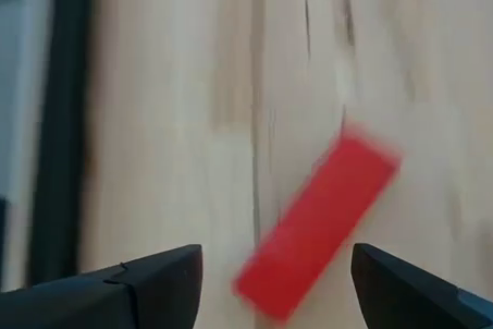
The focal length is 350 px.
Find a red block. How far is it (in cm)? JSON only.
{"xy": [288, 262], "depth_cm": 15.3}
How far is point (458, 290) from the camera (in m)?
0.073
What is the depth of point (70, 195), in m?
0.189
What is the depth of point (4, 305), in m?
0.051
